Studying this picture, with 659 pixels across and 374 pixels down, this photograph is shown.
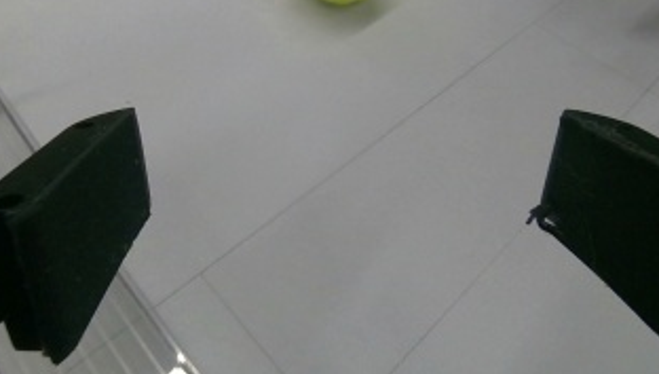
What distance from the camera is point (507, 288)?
232 millimetres

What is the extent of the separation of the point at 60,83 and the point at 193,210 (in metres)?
0.128

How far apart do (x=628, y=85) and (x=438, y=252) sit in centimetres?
20.5

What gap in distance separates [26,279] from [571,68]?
0.354m

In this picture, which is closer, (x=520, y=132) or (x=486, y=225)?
(x=486, y=225)

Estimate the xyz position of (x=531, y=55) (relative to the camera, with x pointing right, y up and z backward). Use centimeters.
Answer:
(14.5, 9.5, -33.1)

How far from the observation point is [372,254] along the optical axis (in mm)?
234

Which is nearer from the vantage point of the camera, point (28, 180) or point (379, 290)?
point (28, 180)

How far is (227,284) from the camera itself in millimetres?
217

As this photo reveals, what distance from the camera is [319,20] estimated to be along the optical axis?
330 millimetres

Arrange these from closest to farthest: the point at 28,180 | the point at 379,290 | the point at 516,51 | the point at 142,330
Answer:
1. the point at 28,180
2. the point at 142,330
3. the point at 379,290
4. the point at 516,51

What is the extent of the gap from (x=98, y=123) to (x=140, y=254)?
151mm

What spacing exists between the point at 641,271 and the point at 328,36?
0.910ft

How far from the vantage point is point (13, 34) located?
0.969 feet

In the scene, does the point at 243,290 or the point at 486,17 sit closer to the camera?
the point at 243,290

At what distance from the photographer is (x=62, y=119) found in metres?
0.259

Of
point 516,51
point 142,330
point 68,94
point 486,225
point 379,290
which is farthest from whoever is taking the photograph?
point 516,51

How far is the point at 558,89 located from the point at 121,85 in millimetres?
288

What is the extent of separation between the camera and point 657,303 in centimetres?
7.4

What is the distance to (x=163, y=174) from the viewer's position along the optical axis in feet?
0.809

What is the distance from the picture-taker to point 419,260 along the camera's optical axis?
0.235m

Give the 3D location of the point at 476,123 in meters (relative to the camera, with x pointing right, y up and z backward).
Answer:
(0.092, 0.040, -0.290)

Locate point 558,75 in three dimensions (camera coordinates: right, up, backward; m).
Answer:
(0.161, 0.079, -0.323)
